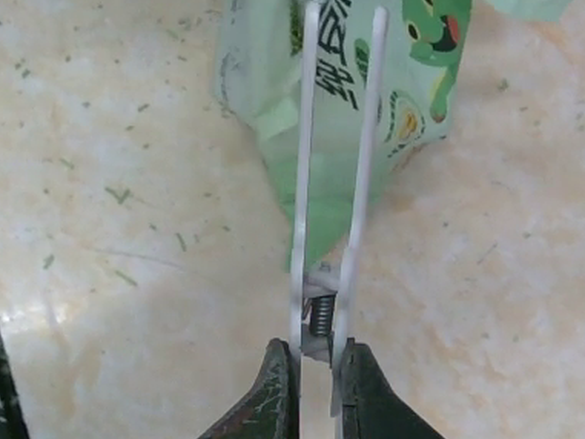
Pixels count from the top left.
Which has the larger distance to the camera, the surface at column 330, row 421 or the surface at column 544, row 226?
surface at column 544, row 226
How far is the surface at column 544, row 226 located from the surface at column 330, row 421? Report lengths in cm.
22.4
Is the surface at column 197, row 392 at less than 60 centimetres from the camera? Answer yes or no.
Yes.
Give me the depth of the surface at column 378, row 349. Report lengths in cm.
40.9
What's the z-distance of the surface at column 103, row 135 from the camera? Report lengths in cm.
41.4
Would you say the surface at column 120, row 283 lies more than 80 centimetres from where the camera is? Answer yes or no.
No.
